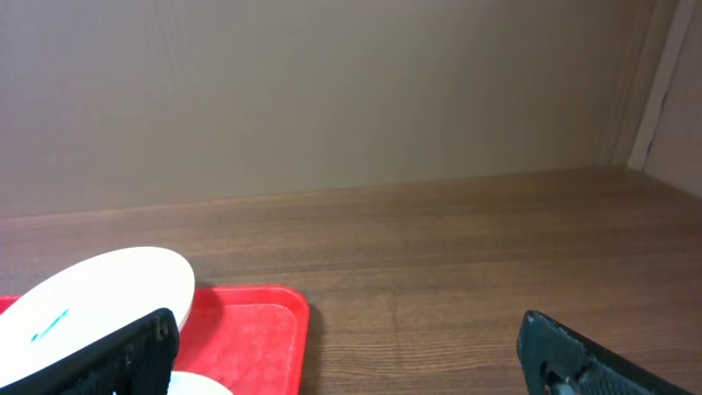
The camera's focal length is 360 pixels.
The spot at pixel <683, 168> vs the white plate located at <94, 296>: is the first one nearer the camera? no
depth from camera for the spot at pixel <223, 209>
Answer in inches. About 23.1 in from the camera.
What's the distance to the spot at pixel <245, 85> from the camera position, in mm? Roughly 546 mm from the viewpoint.
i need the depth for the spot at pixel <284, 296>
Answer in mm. 367 mm.
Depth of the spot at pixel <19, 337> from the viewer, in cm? Depth: 33.1 cm.
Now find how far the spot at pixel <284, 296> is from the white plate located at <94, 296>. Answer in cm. Somewhere around 20.7 cm.
